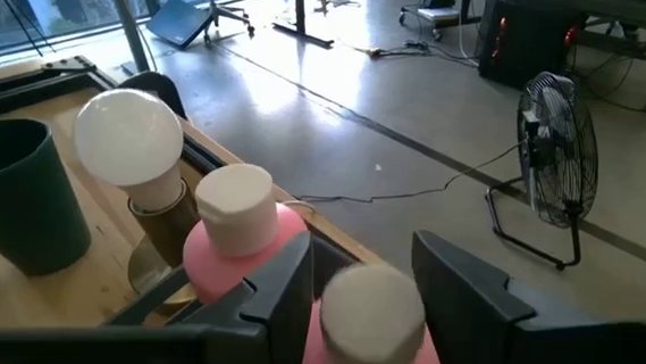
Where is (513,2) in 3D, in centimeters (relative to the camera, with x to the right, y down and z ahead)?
(113.7, -106.7, 213.4)

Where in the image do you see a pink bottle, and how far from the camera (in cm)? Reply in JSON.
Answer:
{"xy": [363, 329], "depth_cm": 7.8}

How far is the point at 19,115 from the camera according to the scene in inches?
19.90

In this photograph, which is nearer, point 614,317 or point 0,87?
point 0,87

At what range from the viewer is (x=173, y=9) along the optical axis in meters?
3.07

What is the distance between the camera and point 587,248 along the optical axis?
4.466 feet

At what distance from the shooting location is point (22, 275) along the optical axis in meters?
0.30

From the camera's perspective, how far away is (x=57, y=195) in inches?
10.91

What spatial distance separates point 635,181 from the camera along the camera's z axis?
1.66 metres

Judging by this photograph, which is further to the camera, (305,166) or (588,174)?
(305,166)

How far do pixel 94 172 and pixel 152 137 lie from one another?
4.0 centimetres

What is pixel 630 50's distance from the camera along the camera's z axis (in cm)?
214.3

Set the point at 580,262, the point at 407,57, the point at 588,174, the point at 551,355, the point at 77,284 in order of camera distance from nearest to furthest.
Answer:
1. the point at 551,355
2. the point at 77,284
3. the point at 588,174
4. the point at 580,262
5. the point at 407,57

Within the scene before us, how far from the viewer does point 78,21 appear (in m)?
3.00

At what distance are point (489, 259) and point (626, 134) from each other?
53.45 inches

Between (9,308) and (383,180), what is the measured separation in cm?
149.0

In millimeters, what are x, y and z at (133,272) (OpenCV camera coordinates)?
(-145, 69, 284)

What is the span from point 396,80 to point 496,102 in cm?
65.4
